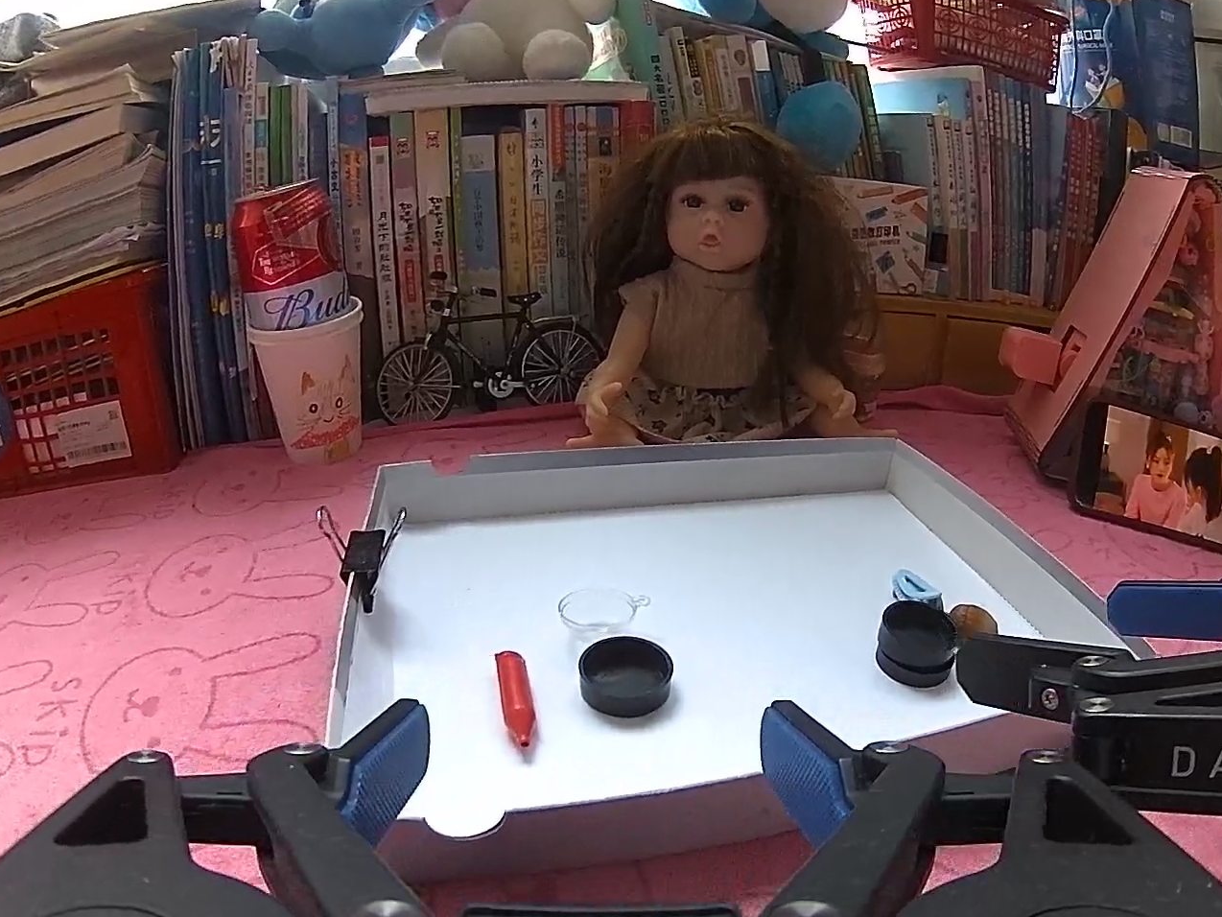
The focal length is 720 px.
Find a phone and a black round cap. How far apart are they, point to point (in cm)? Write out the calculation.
Phone: at (1156, 473), depth ≈ 37.6 cm
Black round cap: at (622, 672), depth ≈ 25.7 cm
Offset in the image plane ≈ 38.0 cm
Depth offset = 37.6 - 25.7 = 11.9 cm
Distance = √(offset in the image plane² + depth offset²) = √(38.0² + 11.9²) = 39.8 cm
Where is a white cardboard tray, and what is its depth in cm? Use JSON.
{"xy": [766, 552], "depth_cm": 35.1}
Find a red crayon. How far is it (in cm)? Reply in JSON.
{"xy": [516, 698], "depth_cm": 24.1}
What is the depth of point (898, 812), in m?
0.079
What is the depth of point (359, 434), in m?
0.466
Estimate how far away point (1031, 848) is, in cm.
6.4
